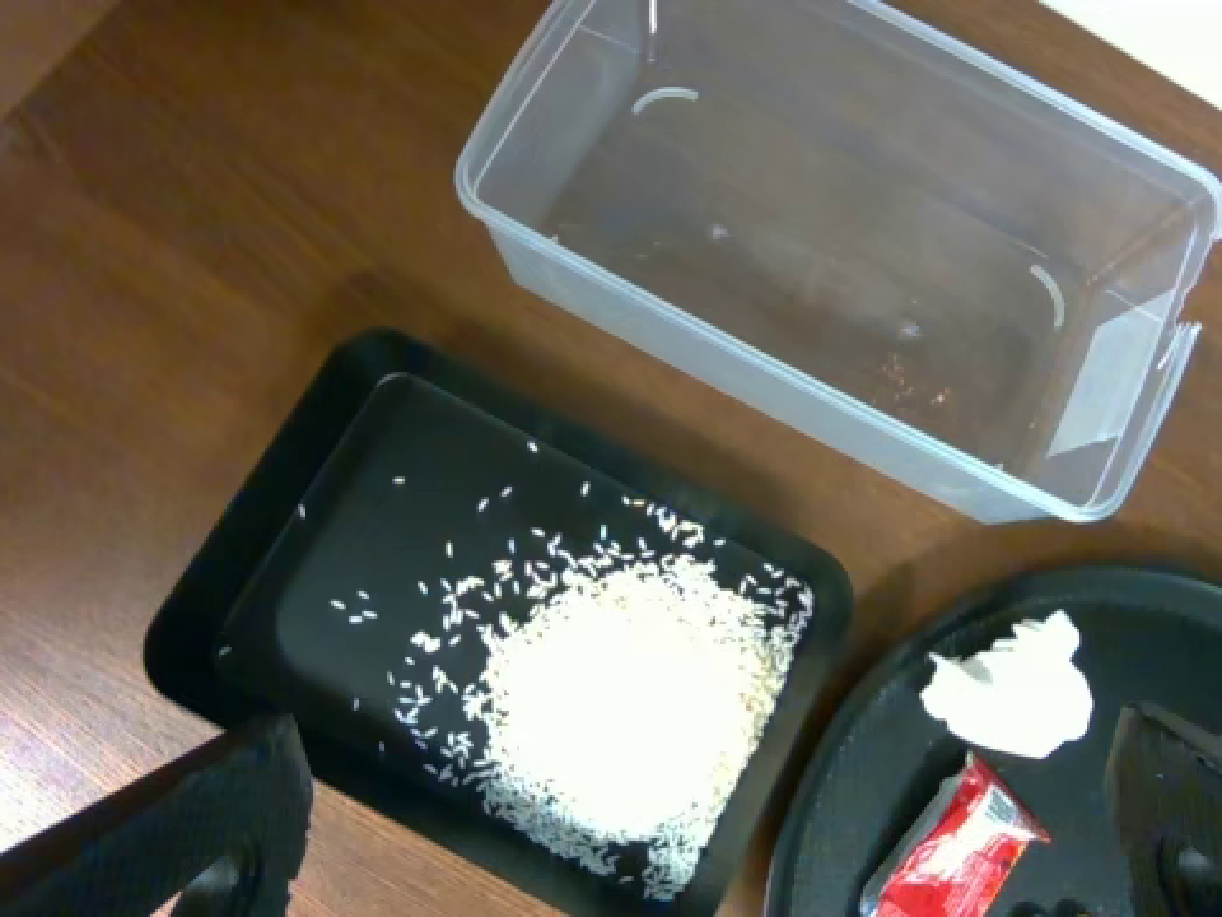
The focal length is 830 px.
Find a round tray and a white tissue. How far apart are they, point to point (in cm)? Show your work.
Round tray: pixel (1190, 648), depth: about 43.2 cm
White tissue: pixel (1009, 699), depth: about 37.9 cm
Gap across the image: about 11.5 cm
Depth gap = 43.2 - 37.9 = 5.3 cm
Straight-line distance = sqrt(gap across the image^2 + depth gap^2) = sqrt(11.5^2 + 5.3^2) = 12.7 cm
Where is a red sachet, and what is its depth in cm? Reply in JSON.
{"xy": [943, 877], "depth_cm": 38.3}
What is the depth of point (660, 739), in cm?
39.5
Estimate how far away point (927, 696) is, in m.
0.391
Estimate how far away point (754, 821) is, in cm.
37.8
